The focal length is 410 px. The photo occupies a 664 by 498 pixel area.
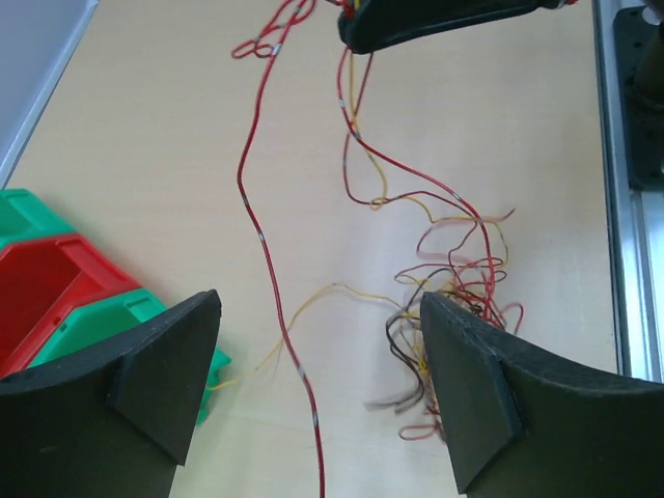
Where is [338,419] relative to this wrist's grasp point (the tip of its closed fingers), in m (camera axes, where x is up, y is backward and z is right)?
(-0.116, -0.175, 0.009)

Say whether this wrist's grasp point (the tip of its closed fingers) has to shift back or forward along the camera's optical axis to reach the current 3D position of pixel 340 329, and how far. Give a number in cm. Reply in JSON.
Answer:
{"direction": "forward", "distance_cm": 20.2}

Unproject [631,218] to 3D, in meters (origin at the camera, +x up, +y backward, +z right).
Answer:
(0.030, -0.326, 0.240)

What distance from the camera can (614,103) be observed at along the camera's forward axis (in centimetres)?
36.3

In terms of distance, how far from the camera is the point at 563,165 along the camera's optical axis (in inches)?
14.02

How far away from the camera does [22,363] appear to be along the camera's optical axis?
1.368 ft

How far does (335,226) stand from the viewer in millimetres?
391

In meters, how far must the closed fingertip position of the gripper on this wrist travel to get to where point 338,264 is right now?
0.226

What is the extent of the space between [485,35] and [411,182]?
193 mm

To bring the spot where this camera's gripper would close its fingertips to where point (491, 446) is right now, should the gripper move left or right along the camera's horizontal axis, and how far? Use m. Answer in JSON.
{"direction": "right", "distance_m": 0.038}

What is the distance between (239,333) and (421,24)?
295mm

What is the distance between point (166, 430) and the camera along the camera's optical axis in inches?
4.02

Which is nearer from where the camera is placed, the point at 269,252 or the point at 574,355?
the point at 574,355

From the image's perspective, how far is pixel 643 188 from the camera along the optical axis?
32.8cm

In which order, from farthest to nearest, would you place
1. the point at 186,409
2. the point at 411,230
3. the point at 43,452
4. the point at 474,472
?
the point at 411,230, the point at 186,409, the point at 474,472, the point at 43,452

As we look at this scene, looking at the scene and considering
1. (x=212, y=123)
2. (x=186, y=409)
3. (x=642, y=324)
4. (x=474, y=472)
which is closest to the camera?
(x=474, y=472)

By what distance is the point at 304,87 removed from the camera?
1.539 ft

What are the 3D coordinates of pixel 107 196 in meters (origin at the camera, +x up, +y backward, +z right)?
(0.070, -0.484, -0.273)

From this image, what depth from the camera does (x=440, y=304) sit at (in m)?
0.125

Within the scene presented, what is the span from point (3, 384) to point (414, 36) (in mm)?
175

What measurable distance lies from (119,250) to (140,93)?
233 millimetres

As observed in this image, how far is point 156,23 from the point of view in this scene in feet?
1.953

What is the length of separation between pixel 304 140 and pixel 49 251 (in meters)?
0.285

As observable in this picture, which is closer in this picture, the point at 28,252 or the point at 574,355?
the point at 574,355

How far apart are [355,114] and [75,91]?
43.2 cm

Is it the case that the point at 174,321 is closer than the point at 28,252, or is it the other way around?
the point at 174,321

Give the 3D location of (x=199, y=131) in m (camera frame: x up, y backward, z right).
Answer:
(0.148, -0.486, -0.163)
